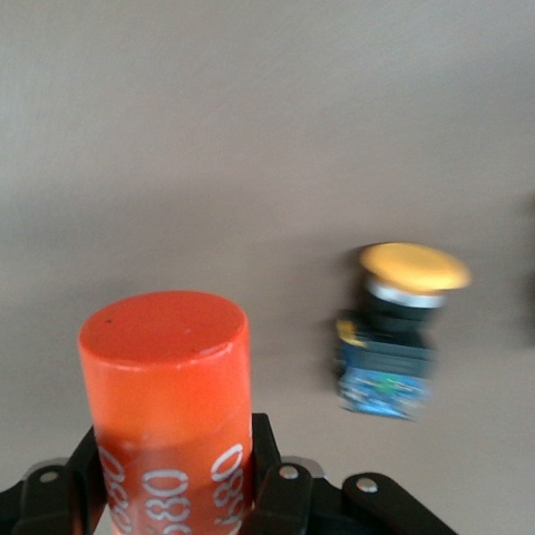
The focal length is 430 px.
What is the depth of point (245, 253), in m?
0.207
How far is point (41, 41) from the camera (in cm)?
18.1
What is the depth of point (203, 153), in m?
0.192
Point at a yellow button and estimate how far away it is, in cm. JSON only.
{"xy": [414, 268], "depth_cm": 17.8}
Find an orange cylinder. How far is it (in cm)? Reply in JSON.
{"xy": [164, 353], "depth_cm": 10.5}
